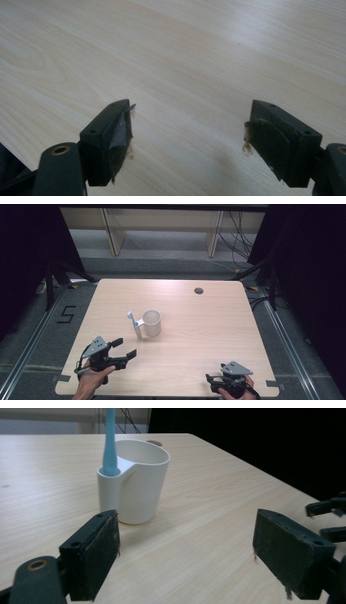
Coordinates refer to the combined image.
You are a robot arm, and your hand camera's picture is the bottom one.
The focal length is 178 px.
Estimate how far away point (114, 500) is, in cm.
17.6
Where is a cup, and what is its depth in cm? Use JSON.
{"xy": [139, 481], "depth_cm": 20.4}
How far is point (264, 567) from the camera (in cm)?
24.9
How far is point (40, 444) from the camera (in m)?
0.37
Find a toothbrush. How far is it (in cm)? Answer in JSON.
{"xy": [109, 445], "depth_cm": 14.1}
